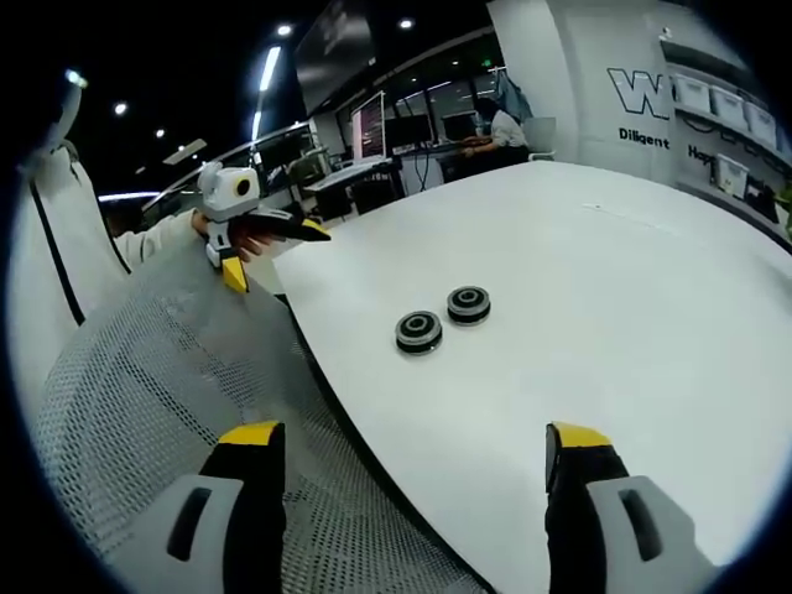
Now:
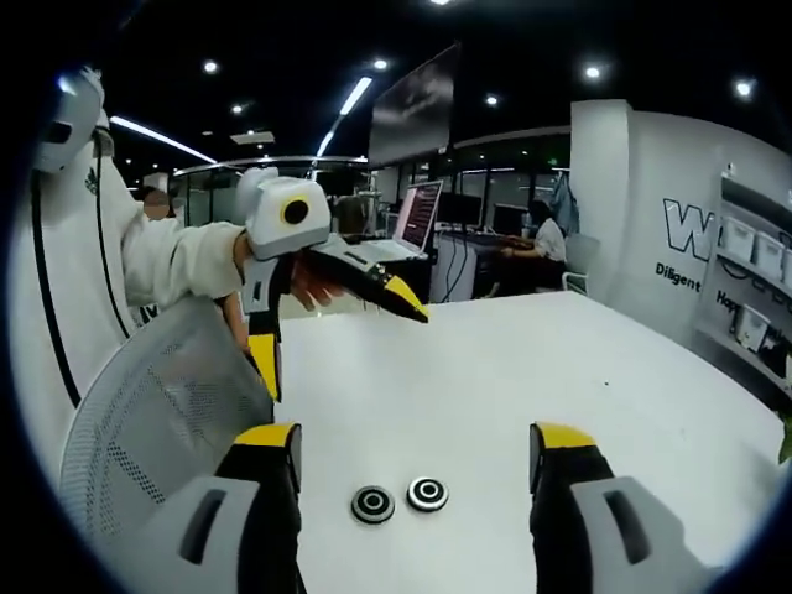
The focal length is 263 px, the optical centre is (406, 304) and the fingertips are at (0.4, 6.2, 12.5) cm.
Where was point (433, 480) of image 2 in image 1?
[470, 288]
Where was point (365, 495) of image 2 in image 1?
[407, 321]
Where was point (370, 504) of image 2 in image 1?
[414, 326]
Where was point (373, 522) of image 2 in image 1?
[423, 345]
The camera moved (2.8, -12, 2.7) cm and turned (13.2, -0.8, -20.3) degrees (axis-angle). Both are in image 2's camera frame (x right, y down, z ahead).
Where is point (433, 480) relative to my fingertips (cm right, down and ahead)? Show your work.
Match in image 1: (470, 288)
Lens distortion: too large to triangulate
Depth by eye: about 23.5 cm
Right of the camera: about 2.9 cm
Down from the camera: about 18.9 cm
From the fingertips = (right, down, depth) - fingertips = (2.9, 18.9, 23.5) - (0.4, 6.2, 12.5) = (2.5, 12.7, 11.0) cm
Between the fingers? no
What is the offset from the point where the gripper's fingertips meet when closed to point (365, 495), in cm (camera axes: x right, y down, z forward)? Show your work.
Match in image 1: (407, 321)
Lens distortion: too large to triangulate
Depth by eye: about 21.1 cm
Right of the camera: about -4.1 cm
Down from the camera: about 19.2 cm
From the fingertips = (right, down, depth) - fingertips = (-4.1, 19.2, 21.1) - (0.4, 6.2, 12.5) = (-4.5, 13.0, 8.6) cm
Between the fingers? no
